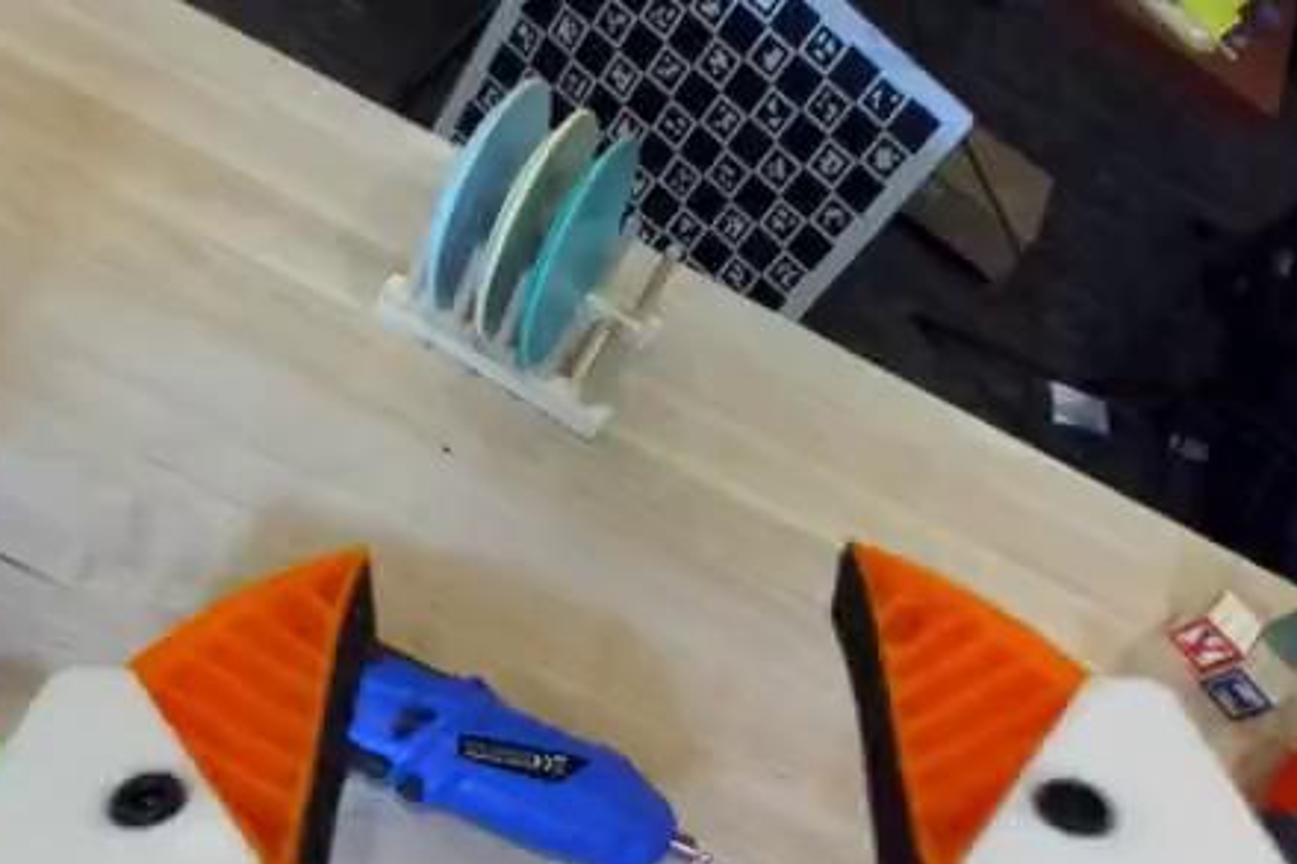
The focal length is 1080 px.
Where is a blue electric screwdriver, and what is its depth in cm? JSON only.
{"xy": [476, 762], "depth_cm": 41.5}
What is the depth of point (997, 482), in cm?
64.7
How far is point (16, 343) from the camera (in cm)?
47.2
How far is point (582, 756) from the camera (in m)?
0.432
